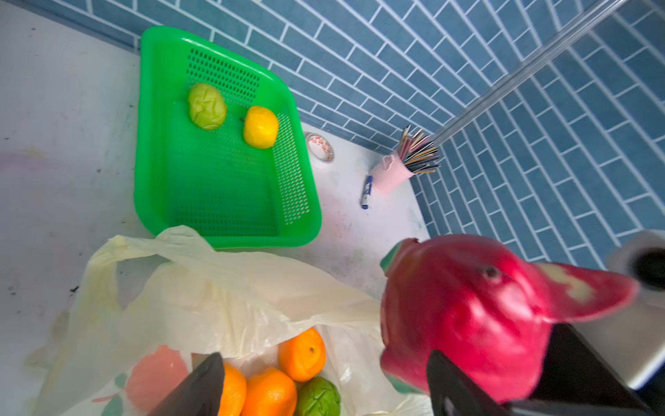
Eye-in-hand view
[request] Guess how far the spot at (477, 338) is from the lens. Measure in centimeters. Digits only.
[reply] 9.7
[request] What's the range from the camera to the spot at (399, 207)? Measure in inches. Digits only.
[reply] 30.7
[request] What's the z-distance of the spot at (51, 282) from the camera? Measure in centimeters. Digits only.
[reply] 27.1
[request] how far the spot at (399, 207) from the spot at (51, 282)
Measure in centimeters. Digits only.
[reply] 77.5
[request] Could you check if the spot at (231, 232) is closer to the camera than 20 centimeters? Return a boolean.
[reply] False
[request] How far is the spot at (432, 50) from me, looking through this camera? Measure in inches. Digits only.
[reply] 23.1
